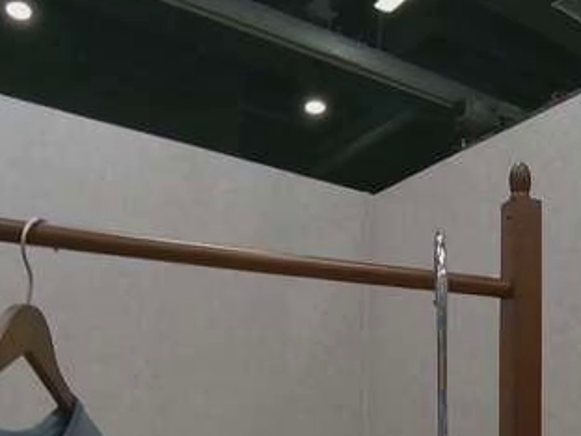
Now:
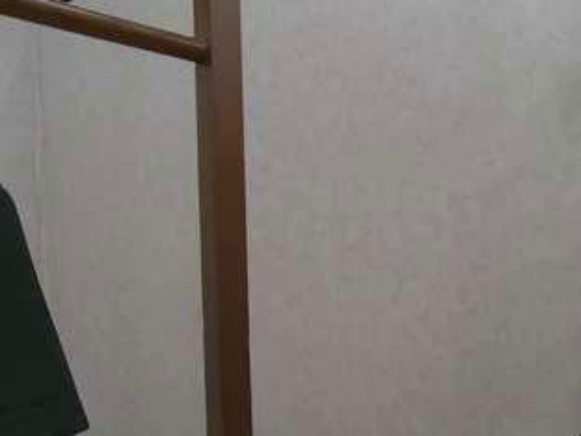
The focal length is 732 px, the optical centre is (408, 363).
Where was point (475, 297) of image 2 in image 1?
out of view
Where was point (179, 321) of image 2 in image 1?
out of view
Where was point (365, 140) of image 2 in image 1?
out of view
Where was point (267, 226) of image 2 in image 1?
[563, 382]
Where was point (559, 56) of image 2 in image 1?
out of view
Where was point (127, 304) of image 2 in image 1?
out of view
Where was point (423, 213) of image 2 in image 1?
out of view
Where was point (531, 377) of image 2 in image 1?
out of view
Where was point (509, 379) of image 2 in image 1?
out of view
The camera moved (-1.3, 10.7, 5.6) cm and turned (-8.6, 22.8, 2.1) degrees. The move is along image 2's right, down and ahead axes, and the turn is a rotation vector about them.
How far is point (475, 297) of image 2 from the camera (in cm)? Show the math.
Match in image 1: out of view, so can't triangulate
Estimated depth ≈ 153.5 cm
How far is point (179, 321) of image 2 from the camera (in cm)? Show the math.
Match in image 1: out of view, so can't triangulate
Estimated depth ≈ 205.2 cm
